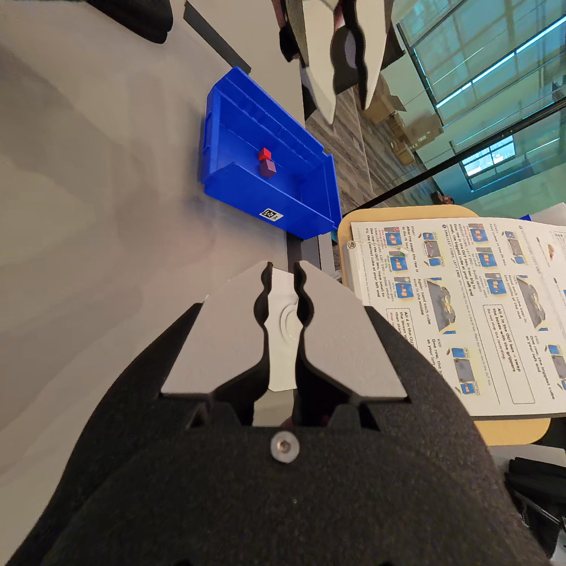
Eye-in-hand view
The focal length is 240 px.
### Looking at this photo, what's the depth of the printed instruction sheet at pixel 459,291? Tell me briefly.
Somewhere near 13.6 in.

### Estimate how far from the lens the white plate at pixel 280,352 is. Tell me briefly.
17.0 in.

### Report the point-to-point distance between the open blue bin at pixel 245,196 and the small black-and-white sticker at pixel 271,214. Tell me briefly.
I get 2.9 in.

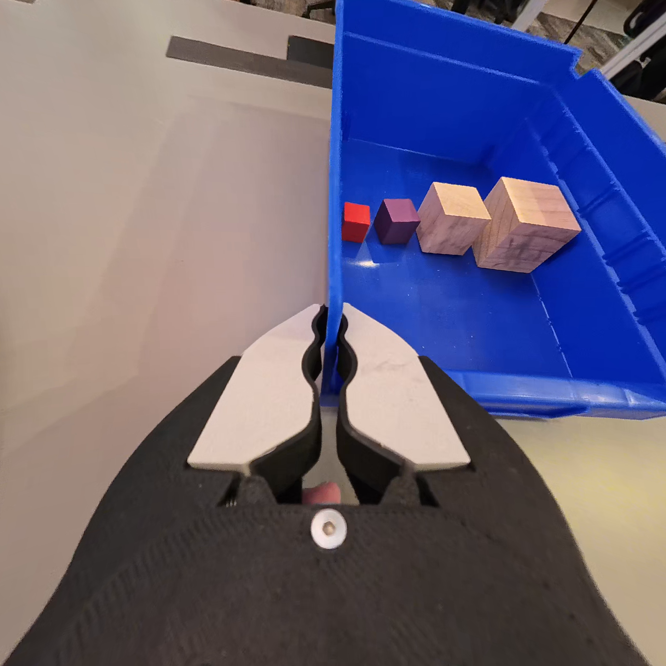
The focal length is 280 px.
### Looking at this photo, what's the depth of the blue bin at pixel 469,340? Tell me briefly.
Somewhere near 8.3 in.

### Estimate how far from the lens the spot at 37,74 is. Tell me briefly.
10.1 in.

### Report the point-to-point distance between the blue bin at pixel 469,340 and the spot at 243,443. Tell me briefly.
I get 7.4 in.

